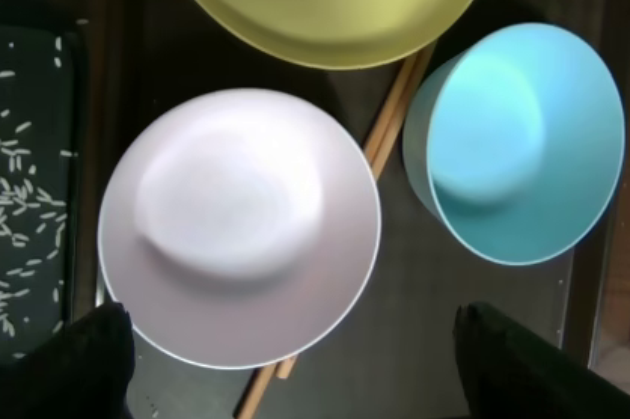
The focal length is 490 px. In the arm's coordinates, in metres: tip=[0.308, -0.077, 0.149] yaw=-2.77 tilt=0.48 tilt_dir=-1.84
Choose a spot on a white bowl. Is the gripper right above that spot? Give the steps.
White bowl: pixel (243, 213)
Going straight down, the gripper lands at: (196, 200)
Offset right in the picture ≈ 0.024 m
Offset up in the picture ≈ -0.008 m
Picture right, in the arm's axes = (cos(yaw), sin(yaw)) = (cos(-2.77), sin(-2.77)) = (-0.932, -0.363)
Picture up, in the arm's axes = (-sin(yaw), cos(yaw)) = (0.363, -0.932)
Move = offset right · picture right + offset up · picture up = 0.024 · (-0.932, -0.363) + (-0.008) · (0.363, -0.932) = (-0.025, -0.001) m
Target = tip + move = (0.308, -0.077) + (-0.025, -0.001) = (0.283, -0.078) m
Distance to move = √((-0.025)² + (-0.001)²) = 0.025 m
Lined up (within 0.02 m)? 0.025 ≥ 0.02, so no
